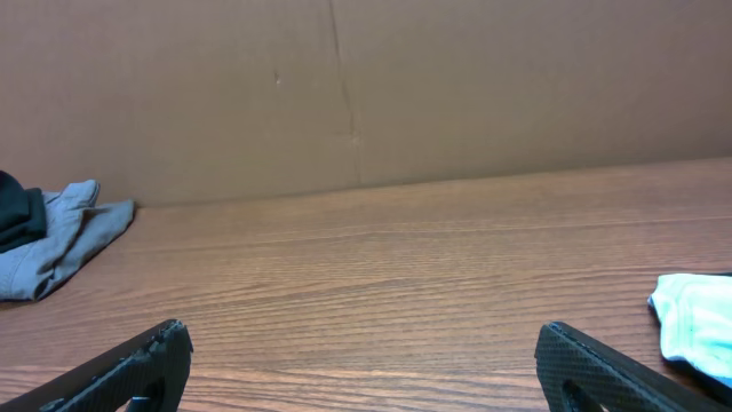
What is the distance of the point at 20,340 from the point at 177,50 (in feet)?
1.39

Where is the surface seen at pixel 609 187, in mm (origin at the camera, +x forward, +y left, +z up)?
(515, -345, 24)

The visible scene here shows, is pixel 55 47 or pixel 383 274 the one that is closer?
pixel 383 274

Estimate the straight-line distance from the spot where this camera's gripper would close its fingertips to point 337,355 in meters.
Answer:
0.25

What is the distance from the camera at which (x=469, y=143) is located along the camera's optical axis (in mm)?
588

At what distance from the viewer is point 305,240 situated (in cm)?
51.5

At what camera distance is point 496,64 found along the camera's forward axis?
52.5 centimetres

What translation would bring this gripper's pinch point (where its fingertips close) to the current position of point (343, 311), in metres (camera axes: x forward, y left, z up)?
(0.281, 0.019, -0.074)

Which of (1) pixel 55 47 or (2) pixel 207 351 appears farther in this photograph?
(1) pixel 55 47

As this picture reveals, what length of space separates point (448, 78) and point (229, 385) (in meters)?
0.47

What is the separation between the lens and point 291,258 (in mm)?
481

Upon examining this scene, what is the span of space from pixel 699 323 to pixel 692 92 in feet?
1.32

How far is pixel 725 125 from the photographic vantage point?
53.2 cm

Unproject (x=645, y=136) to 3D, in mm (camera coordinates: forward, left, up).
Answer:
(552, -425, 102)

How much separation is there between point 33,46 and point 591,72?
85.1cm

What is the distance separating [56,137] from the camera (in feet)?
2.21

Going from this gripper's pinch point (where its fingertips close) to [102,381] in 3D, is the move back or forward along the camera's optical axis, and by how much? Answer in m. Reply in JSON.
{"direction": "back", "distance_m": 0.031}

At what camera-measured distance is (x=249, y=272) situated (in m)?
0.47

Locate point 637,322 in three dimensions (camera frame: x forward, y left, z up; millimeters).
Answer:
(306, -229, -98)

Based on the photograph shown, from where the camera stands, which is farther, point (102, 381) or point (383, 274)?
point (383, 274)

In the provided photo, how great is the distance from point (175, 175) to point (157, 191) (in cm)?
6.2

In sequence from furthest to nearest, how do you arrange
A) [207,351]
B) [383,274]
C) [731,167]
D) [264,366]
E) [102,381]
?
[731,167], [383,274], [207,351], [264,366], [102,381]

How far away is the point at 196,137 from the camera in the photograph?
2.074 ft

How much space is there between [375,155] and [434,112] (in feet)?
0.38

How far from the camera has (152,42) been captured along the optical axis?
55.6 centimetres

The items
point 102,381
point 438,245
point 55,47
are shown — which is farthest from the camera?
point 55,47

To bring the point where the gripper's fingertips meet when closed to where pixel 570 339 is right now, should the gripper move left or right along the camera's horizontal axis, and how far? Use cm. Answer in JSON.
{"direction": "right", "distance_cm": 4.6}
